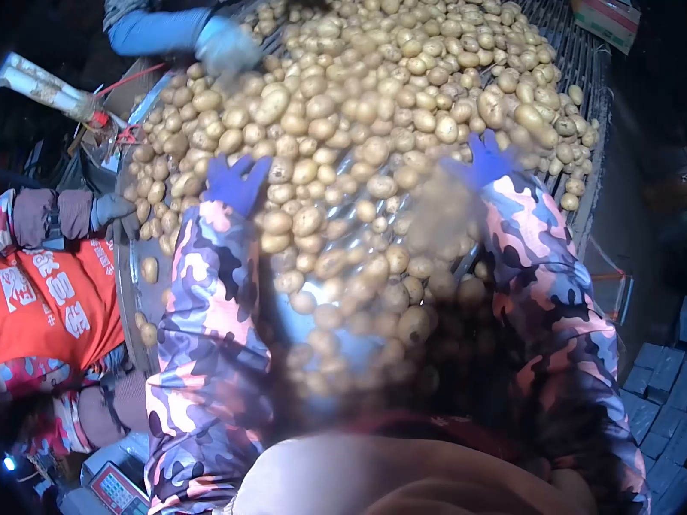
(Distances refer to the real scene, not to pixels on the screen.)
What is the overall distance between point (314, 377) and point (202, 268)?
27.8cm

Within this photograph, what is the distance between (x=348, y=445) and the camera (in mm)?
140

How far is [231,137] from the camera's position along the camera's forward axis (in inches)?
15.37

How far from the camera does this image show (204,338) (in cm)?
24.4

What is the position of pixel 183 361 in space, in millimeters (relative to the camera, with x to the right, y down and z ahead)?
(-179, 113, 238)

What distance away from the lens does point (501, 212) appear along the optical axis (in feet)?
0.96

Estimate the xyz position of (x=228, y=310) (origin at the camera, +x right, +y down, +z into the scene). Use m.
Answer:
(-0.130, 0.059, 0.274)

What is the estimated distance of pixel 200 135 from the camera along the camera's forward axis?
40.1cm

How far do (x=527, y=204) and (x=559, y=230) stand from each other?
2.12 inches

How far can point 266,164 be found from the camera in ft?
1.20

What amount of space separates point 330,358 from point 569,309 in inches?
14.83

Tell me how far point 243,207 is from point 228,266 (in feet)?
0.32

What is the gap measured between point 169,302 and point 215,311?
91mm

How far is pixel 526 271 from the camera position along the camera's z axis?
0.846ft

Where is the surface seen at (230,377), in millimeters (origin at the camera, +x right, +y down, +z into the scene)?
(-121, 124, 241)

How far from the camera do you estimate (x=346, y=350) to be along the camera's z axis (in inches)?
17.55

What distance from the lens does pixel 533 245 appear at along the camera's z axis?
0.25 meters

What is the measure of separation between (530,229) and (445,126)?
0.749 ft
